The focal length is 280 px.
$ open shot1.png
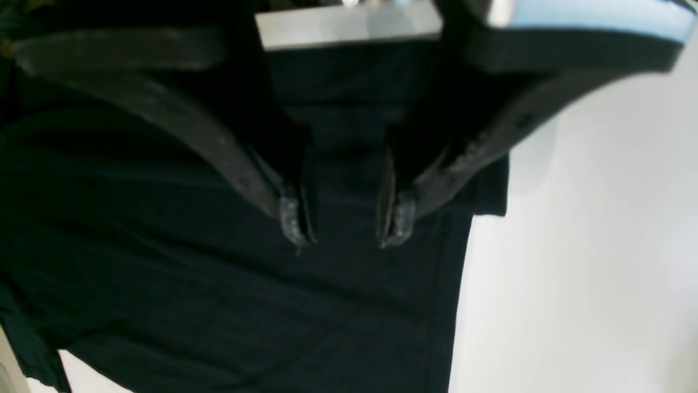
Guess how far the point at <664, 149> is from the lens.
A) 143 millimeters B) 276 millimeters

A) 143 millimeters

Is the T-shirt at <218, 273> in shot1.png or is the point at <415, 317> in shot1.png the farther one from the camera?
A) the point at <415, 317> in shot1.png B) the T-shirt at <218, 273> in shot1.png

B) the T-shirt at <218, 273> in shot1.png

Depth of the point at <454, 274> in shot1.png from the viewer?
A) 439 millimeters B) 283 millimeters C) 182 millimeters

C) 182 millimeters

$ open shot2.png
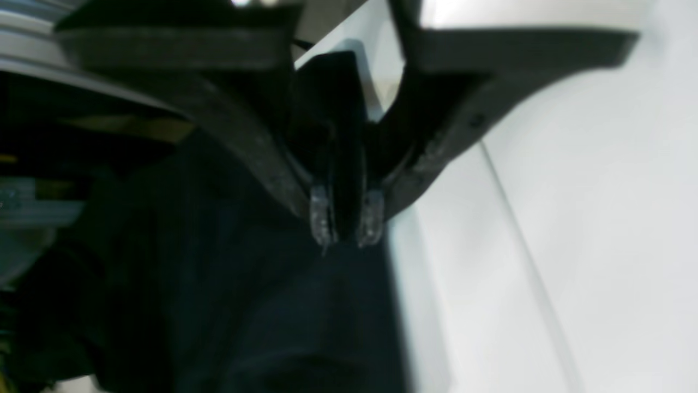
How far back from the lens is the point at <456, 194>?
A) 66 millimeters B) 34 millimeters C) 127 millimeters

C) 127 millimeters

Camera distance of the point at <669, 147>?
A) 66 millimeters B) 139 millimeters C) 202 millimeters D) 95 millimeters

D) 95 millimeters

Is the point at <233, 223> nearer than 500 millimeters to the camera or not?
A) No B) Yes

B) Yes

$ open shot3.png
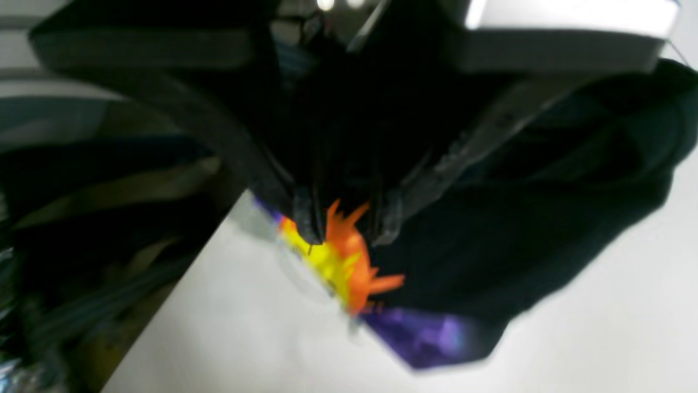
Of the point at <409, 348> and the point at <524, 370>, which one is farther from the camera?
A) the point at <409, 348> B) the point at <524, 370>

B) the point at <524, 370>

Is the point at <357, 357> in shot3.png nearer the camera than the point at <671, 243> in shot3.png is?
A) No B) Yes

A) No

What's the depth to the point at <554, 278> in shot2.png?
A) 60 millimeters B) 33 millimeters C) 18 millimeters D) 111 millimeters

D) 111 millimeters

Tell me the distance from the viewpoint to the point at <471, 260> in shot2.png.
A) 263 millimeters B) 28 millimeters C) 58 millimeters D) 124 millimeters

D) 124 millimeters

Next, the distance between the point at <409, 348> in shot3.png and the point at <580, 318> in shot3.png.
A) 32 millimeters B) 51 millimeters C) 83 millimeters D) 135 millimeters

D) 135 millimeters

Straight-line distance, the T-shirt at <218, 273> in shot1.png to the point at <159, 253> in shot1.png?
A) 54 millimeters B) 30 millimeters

A) 54 millimeters

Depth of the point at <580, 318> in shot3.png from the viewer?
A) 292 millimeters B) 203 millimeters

B) 203 millimeters

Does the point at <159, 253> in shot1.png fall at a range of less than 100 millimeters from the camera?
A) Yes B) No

B) No

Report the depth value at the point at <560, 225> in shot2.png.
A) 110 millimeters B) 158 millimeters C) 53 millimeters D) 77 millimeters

A) 110 millimeters

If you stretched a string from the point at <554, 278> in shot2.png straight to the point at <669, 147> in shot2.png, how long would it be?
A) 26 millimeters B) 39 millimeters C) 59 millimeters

C) 59 millimeters

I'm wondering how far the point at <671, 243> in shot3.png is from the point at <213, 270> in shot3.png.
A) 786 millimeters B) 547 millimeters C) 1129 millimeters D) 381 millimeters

D) 381 millimeters

